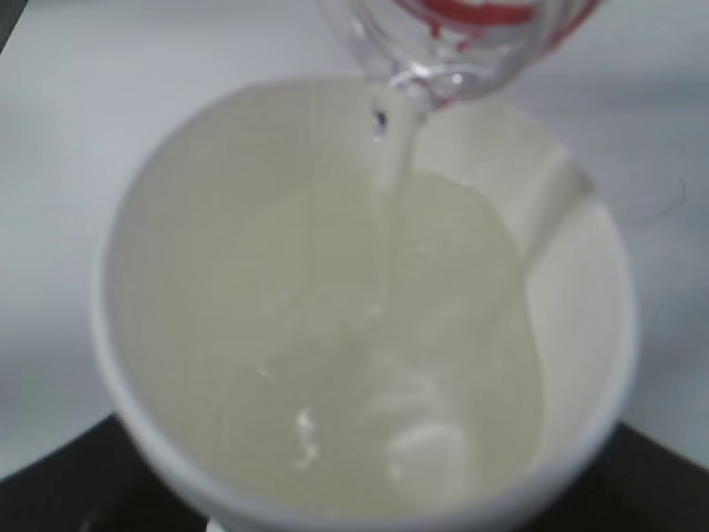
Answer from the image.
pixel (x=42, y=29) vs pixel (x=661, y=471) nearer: pixel (x=661, y=471)
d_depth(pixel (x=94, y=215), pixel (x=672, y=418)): 0.088 meters
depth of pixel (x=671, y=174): 0.255 meters
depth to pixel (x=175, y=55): 0.360 meters
